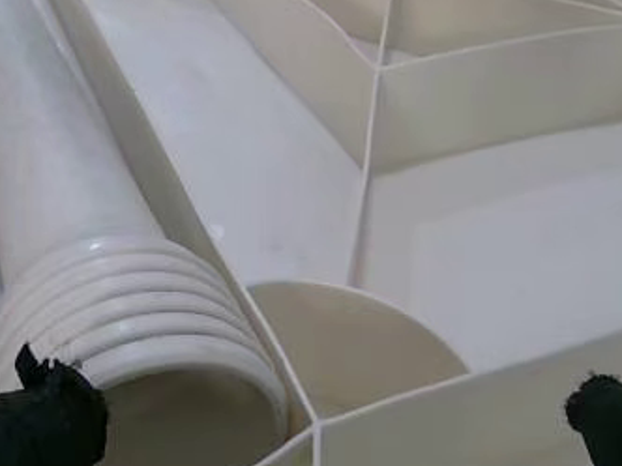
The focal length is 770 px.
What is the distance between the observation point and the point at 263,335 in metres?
0.130

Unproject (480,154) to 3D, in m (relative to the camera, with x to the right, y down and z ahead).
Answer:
(0.057, -0.026, 0.262)

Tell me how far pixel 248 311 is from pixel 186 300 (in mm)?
16

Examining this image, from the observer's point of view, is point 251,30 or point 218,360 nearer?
point 218,360

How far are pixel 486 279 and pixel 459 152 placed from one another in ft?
0.222

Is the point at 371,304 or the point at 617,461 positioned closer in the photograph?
the point at 617,461

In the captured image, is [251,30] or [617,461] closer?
[617,461]

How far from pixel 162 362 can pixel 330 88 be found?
177 millimetres

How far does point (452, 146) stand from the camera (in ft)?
0.857

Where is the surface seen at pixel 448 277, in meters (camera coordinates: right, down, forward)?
(0.037, 0.013, 0.207)

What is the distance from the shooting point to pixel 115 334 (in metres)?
0.111

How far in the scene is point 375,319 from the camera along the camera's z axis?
164 mm

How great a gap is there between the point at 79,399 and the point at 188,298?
0.032 m

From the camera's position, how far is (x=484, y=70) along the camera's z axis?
0.852 feet

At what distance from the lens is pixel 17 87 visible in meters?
0.208

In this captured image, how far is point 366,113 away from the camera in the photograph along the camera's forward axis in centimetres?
25.2

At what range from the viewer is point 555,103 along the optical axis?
0.899 feet

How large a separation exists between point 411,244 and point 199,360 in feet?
0.388

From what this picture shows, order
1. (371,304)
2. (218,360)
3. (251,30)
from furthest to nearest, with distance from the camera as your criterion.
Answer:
(251,30) > (371,304) > (218,360)

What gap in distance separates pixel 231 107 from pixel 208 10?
9.0 centimetres

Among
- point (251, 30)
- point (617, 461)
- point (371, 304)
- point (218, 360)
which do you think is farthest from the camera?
point (251, 30)

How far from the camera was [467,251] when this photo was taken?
0.217 meters

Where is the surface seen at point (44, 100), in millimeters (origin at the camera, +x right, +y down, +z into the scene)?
(-70, -34, 202)
